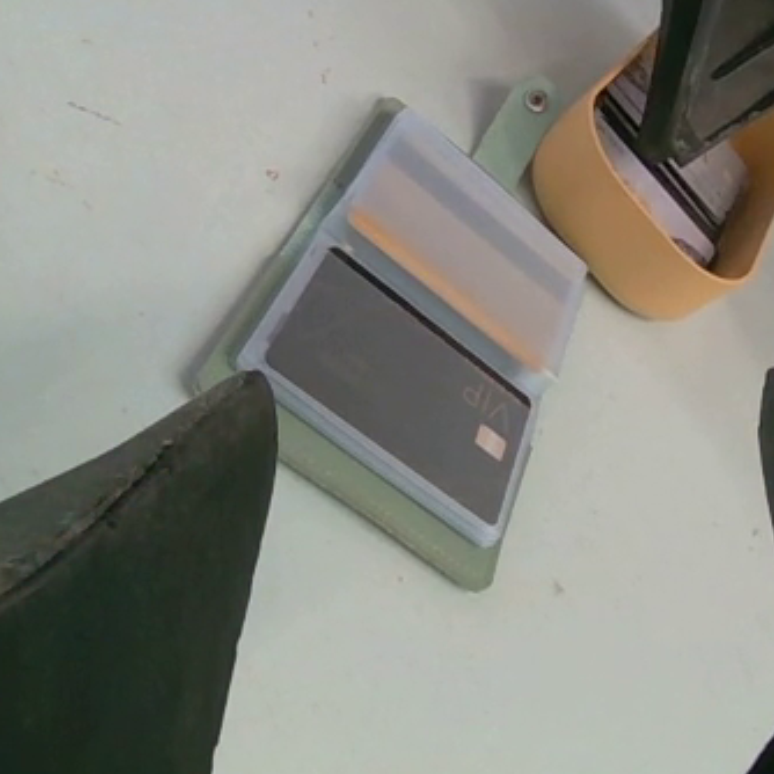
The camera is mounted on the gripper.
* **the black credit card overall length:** 8.7 centimeters.
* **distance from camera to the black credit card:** 29.6 centimeters.
